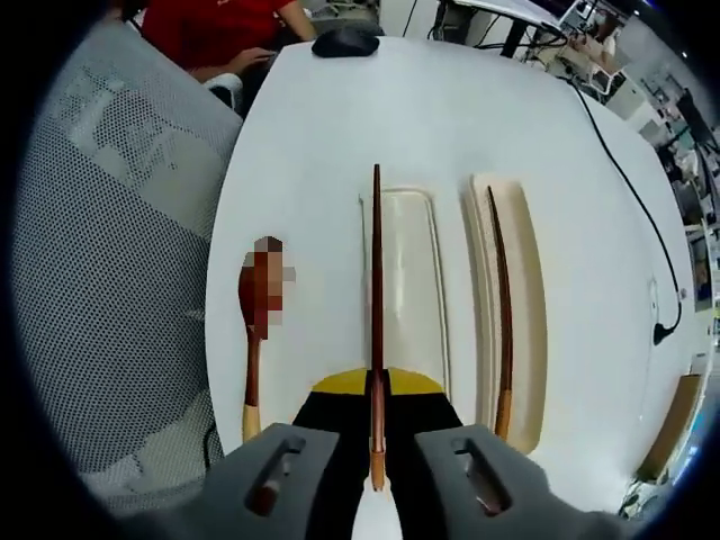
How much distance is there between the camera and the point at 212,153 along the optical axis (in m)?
0.19

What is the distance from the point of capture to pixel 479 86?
23.6 cm

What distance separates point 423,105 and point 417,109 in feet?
0.04

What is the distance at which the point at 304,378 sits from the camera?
156 millimetres

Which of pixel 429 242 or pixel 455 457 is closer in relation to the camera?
pixel 455 457

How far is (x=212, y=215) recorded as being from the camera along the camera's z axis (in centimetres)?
20.2

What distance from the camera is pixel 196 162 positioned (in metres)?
0.17

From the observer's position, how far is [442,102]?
221 millimetres

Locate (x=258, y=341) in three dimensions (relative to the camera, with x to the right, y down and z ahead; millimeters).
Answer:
(-86, 59, 158)

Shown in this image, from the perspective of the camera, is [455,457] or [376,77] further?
[376,77]

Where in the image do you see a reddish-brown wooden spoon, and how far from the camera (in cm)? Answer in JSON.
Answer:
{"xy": [254, 350], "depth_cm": 15.6}

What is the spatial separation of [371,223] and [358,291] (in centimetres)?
5.4

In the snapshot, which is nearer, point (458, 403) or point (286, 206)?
point (458, 403)

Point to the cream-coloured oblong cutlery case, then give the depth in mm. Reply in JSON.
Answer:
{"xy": [414, 293], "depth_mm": 171}

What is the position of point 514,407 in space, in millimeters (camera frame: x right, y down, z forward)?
(110, 111, 134)

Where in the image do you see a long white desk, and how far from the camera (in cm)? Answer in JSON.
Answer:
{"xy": [450, 124], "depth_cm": 21.2}

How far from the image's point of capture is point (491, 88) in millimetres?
236

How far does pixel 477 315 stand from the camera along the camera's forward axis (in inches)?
6.57

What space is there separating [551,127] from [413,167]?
0.25 m

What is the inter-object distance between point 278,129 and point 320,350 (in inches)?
8.67

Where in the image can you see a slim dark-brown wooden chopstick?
(376, 293)
